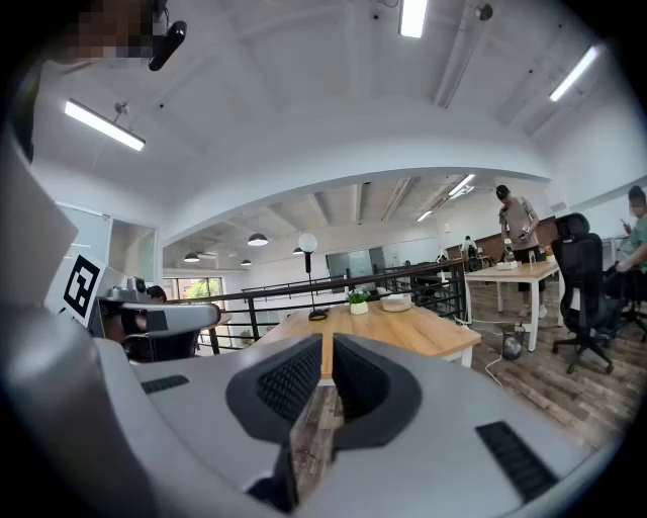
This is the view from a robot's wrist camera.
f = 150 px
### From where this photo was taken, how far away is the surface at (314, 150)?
181.3 centimeters

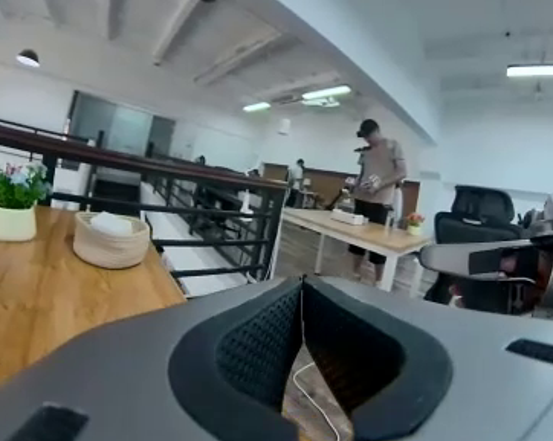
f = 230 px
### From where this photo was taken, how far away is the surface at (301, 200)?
562.2 centimeters

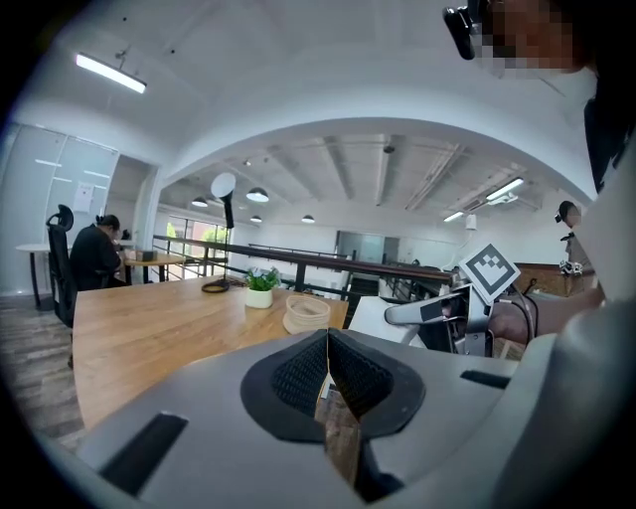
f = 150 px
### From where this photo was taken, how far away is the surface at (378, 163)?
385.8 centimeters

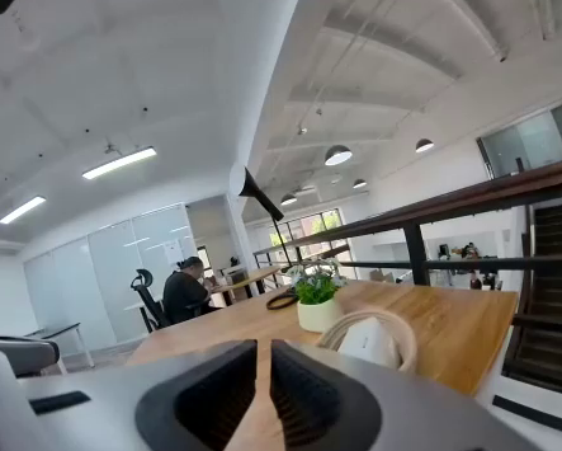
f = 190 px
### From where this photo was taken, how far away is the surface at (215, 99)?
298.5 centimeters

